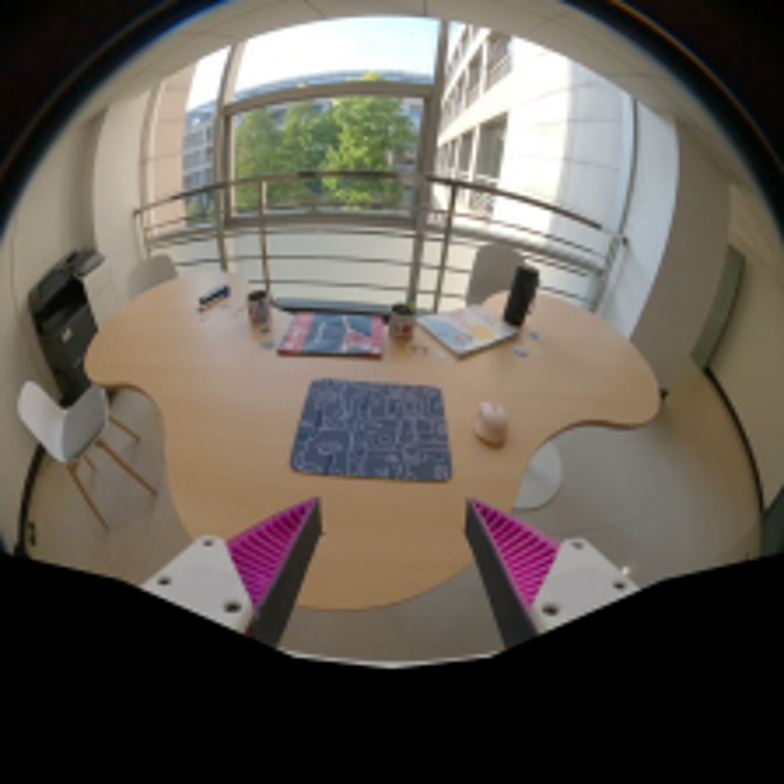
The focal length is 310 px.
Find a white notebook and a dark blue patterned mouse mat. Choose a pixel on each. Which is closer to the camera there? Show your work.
White notebook: at (467, 330), depth: about 91.8 cm
Dark blue patterned mouse mat: at (369, 432), depth: about 61.2 cm
Comparison: 61.2 < 91.8
Answer: dark blue patterned mouse mat
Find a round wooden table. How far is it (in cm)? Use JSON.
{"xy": [211, 404], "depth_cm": 62.6}
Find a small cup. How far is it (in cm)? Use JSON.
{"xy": [257, 306], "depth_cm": 83.9}
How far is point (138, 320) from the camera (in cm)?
88.8
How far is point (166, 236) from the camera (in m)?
1.918
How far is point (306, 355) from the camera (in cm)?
78.2
